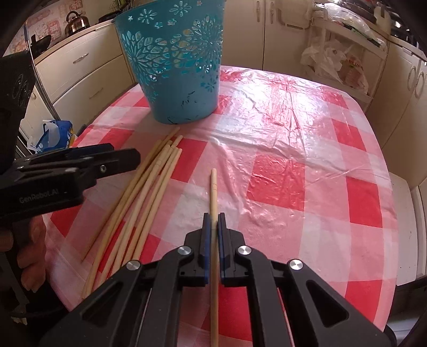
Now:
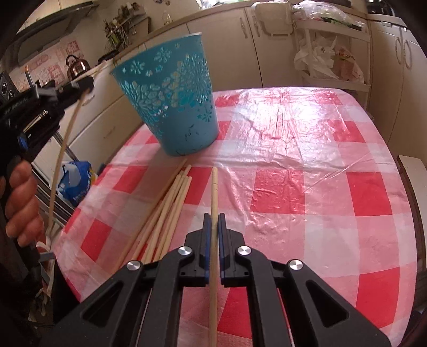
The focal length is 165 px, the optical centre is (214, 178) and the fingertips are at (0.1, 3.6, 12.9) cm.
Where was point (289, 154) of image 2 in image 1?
[292, 144]
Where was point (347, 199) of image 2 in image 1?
[344, 204]
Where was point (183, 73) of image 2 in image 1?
[197, 33]
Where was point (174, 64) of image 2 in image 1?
[190, 22]
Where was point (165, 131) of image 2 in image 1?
[160, 94]
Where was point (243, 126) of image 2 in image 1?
[245, 104]
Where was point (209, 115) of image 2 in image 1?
[213, 85]
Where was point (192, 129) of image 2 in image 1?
[192, 96]
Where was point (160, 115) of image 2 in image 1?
[159, 75]
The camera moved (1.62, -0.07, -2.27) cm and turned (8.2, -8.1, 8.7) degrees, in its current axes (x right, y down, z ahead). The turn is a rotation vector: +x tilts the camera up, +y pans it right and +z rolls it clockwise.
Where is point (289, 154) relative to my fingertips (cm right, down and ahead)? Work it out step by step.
In image 1: (292, 144)
Lens distortion: small
Corrected for the turn = (292, 144) rotated by (-8.2, 8.1, -8.7) degrees = (315, 153)
Shift in x = 315 − 289 = 26 px
Pixels from centre = 315 − 214 = 101 px
Depth = (focal length × move right − pixels from centre × move ahead) ÷ shift = (165 × 1.62 − 101 × (-2.27)) ÷ 26 = (267.3 − (-229.27)) ÷ 26 = 496.57 ÷ 26 = 19.1 cm
Right of the camera ≈ 9.4 cm
Down from the camera ≈ -3.0 cm
Offset = (right, down, depth) − fingertips = (9.4, -3.0, 19.1) − (0.1, 3.6, 12.9) = (9.3, -6.6, 6.2) cm
Between the fingers? no
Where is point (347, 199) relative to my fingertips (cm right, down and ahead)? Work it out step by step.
In image 1: (344, 204)
Lens distortion: too large to triangulate
Depth ≈ 12.5 cm
Right of the camera ≈ 13.4 cm
Down from the camera ≈ 2.1 cm
Offset = (right, down, depth) − fingertips = (13.4, 2.1, 12.5) − (0.1, 3.6, 12.9) = (13.3, -1.5, -0.4) cm
Between the fingers? no
